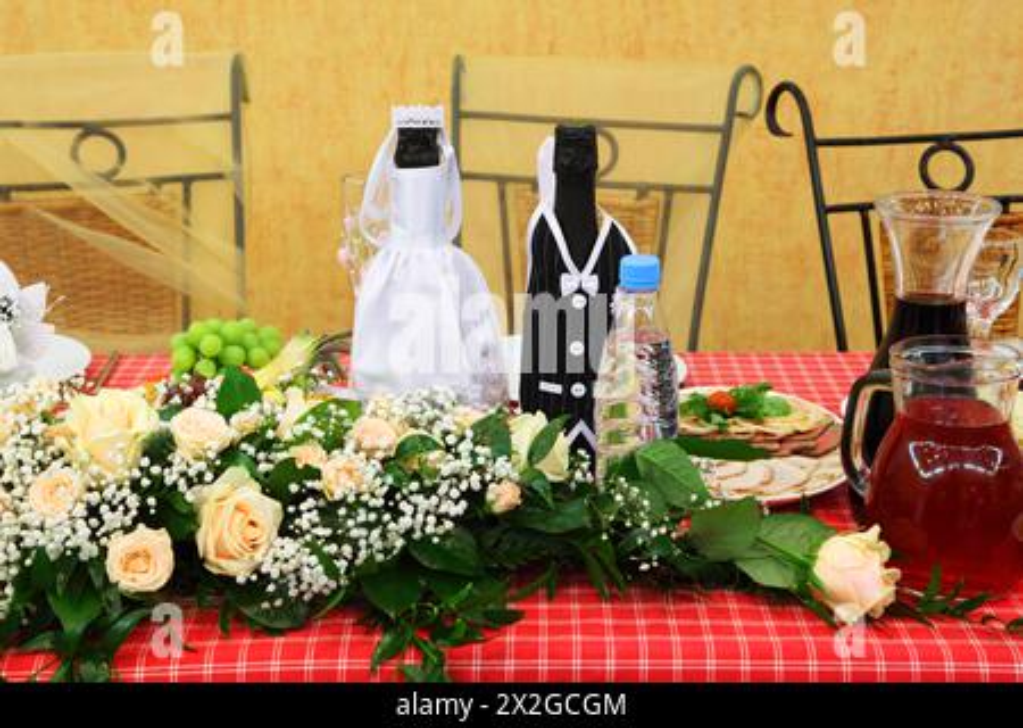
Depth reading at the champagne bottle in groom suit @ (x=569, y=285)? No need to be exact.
About 2.1 metres
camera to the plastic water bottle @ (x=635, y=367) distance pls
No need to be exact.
About 2.1 metres
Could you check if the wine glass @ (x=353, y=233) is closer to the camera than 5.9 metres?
Yes
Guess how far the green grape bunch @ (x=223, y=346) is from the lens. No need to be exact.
About 2.4 metres
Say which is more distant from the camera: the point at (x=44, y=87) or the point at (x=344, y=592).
The point at (x=44, y=87)
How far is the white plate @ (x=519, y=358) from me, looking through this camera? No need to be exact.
About 2.3 metres
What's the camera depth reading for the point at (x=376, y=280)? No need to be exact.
About 2.2 metres
